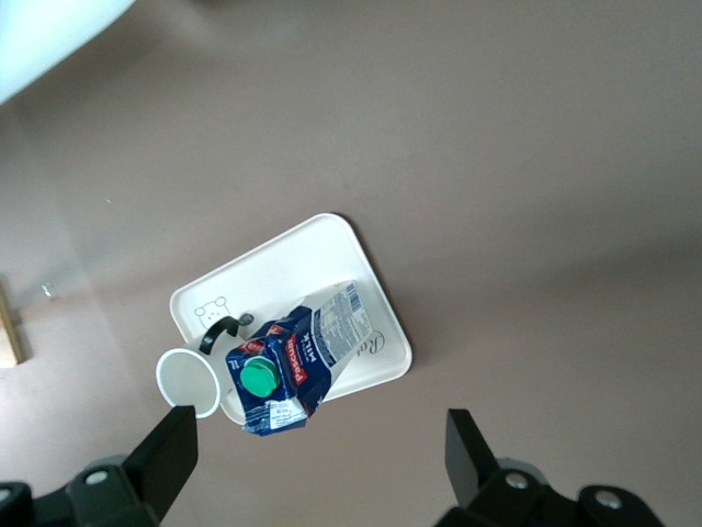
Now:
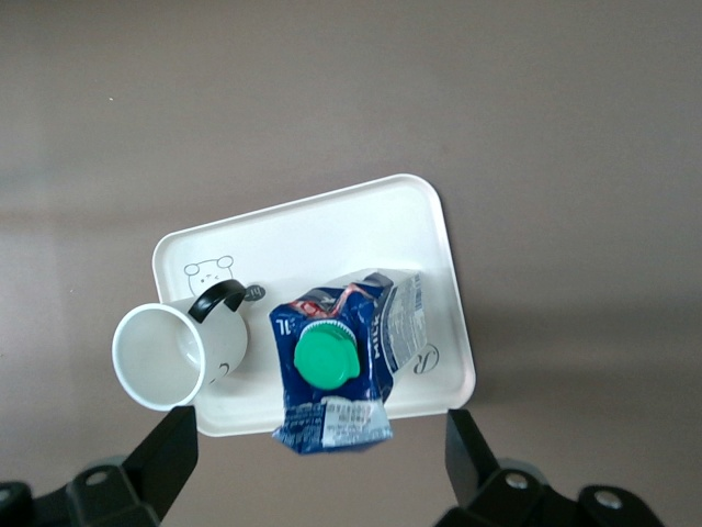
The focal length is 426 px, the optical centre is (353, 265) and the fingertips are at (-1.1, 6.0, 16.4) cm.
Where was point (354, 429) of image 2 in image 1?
[284, 417]
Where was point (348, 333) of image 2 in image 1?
[268, 362]
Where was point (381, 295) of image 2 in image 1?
[296, 326]
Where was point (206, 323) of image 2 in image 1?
[213, 353]
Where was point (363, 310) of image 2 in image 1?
[274, 346]
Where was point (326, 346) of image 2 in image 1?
[255, 374]
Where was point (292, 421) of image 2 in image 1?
[250, 418]
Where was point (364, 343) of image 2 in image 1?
[278, 366]
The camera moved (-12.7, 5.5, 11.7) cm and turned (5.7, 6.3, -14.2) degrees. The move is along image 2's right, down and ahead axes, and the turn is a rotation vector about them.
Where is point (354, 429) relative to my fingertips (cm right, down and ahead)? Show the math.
Same point in image 1: (284, 417)
Lens distortion: small
Without the rotation = (284, 417) rotated by (-5.7, -6.3, 14.2) degrees = (188, 442)
Disparity in x = 188 - 354 = -166 px
Pixels from centre = 188 - 353 = -165 px
Depth = (focal length * move right - pixels from centre * move ahead) / disparity = (426 * (-12.7) - (-165) * 11.7) / (-166) = (-5410.2 - (-1930.5)) / (-166) = -3479.7 / (-166) = 21.0 cm
Right of the camera = (x - centre x) * depth / focal length = (354 - 353) * 21.0 / 426 = 0.0 cm
Down from the camera = (y - centre y) * depth / focal length = (429 - 265) * 21.0 / 426 = 8.1 cm
Offset = (right, down, depth) - fingertips = (0.0, 8.1, 21.0) - (-1.1, 6.0, 16.4) = (1.1, 2.1, 4.6) cm
Between the fingers? no
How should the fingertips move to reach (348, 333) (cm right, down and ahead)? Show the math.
Same point in image 1: (268, 362)
Lens distortion: small
Without the rotation = (268, 362) rotated by (-5.7, -6.3, 14.2) degrees = (187, 380)
Disparity in x = 187 - 348 = -161 px
Pixels from centre = 187 - 353 = -166 px
Depth = (focal length * move right - pixels from centre * move ahead) / disparity = (426 * (-12.7) - (-166) * 11.7) / (-161) = (-5410.2 - (-1942.2)) / (-161) = -3468 / (-161) = 21.5 cm
Right of the camera = (x - centre x) * depth / focal length = (348 - 353) * 21.5 / 426 = -0.3 cm
Down from the camera = (y - centre y) * depth / focal length = (333 - 265) * 21.5 / 426 = 3.4 cm
Offset = (right, down, depth) - fingertips = (-0.3, 3.4, 21.5) - (-1.1, 6.0, 16.4) = (0.8, -2.6, 5.1) cm
Between the fingers? no
